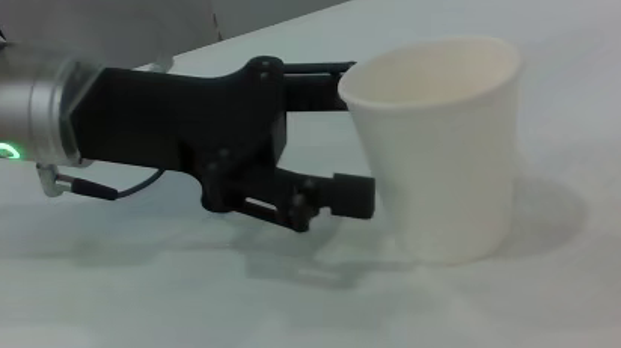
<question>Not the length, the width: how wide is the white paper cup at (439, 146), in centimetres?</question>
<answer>6.3 centimetres.</answer>
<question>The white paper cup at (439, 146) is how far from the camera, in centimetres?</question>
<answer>36.3 centimetres.</answer>
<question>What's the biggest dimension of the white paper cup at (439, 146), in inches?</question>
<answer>3.9 inches.</answer>
